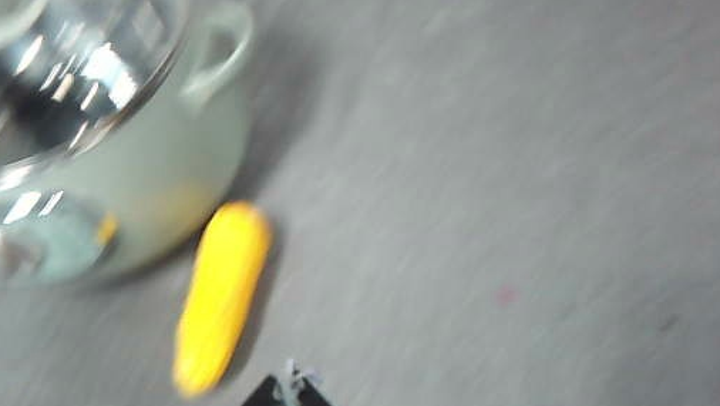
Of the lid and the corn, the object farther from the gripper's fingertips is the lid.
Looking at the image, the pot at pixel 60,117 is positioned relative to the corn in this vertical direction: up.
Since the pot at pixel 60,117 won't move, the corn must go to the left in the image to meet it.
